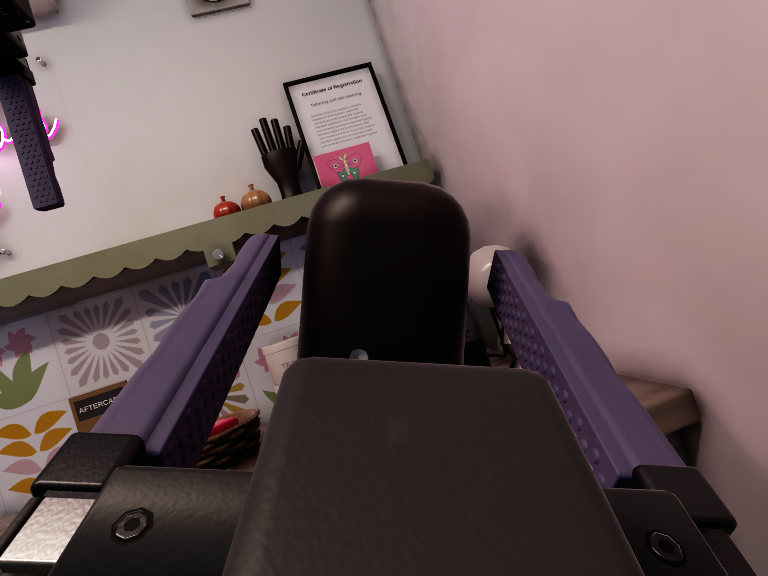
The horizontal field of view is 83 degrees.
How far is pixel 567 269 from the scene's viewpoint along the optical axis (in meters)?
0.602

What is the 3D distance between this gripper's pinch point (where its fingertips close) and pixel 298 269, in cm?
86.7

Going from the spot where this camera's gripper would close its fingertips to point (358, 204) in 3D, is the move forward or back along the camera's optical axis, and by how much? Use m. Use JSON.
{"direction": "back", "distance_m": 0.028}

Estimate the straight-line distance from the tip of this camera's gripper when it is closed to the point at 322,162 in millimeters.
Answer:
827

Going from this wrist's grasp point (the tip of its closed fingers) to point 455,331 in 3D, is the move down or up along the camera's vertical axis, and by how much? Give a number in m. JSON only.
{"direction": "down", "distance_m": 0.025}

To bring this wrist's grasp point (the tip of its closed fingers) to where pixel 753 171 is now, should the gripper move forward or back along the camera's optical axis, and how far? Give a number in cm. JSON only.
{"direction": "forward", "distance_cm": 15.6}

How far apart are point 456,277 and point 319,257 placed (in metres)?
0.046

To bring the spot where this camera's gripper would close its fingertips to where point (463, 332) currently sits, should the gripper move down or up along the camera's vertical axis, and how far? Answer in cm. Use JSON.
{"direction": "down", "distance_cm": 2.6}

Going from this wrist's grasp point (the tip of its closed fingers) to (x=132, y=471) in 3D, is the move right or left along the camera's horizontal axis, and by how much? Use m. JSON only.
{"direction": "left", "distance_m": 0.036}

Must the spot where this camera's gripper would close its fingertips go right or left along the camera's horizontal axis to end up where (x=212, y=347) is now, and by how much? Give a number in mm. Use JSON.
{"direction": "left", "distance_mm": 41}

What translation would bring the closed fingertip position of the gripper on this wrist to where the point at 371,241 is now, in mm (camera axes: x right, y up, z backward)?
(-5, 5, 29)

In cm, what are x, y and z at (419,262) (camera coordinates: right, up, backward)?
(1.1, 0.8, -13.9)

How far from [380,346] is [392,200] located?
48 millimetres

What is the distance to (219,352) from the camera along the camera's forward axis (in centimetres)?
10.3

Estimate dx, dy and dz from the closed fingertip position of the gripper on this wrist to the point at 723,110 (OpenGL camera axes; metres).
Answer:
(0.258, 0.125, -0.163)

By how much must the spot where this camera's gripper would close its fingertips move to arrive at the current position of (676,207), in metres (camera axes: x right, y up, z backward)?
(0.268, 0.064, -0.231)

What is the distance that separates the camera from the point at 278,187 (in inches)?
37.91

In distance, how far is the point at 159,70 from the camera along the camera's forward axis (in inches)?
39.57

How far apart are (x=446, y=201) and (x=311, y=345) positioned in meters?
0.066

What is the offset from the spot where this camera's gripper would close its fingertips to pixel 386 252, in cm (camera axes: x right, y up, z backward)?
(0.0, 0.1, 2.9)
